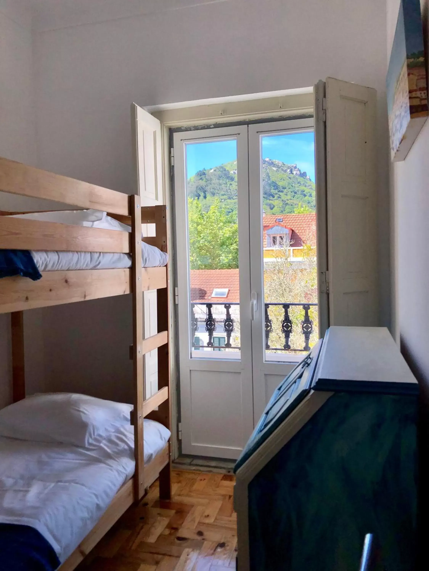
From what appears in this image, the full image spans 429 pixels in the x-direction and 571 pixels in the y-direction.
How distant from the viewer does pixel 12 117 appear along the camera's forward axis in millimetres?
2865

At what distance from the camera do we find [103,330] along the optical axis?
2994mm

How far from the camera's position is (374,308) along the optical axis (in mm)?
2307

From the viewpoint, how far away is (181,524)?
229 cm

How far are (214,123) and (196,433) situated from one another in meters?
2.15

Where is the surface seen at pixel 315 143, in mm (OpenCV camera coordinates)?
(509, -720, 2162)

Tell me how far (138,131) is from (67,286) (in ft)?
4.33

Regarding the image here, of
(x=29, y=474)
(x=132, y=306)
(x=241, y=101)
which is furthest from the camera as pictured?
(x=241, y=101)

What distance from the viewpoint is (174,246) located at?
9.84ft

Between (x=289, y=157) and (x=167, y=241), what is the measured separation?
99cm

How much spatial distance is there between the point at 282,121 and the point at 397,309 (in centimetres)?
147

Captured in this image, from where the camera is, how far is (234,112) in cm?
278

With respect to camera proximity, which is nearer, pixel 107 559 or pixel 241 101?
pixel 107 559

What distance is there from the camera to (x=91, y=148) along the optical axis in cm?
296

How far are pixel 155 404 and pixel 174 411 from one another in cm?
71

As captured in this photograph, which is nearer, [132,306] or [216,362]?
[132,306]

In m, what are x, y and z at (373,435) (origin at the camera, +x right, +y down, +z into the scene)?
(0.33, 0.31, 0.89)

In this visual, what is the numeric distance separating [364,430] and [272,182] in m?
2.15

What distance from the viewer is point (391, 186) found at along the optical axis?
2256 millimetres

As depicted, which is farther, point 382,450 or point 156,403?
point 156,403

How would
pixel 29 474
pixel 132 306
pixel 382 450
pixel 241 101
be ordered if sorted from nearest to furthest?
pixel 382 450
pixel 29 474
pixel 132 306
pixel 241 101

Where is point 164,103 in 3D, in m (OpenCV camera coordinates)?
(-0.33, -1.19, 2.80)

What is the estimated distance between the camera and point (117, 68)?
2.87 metres
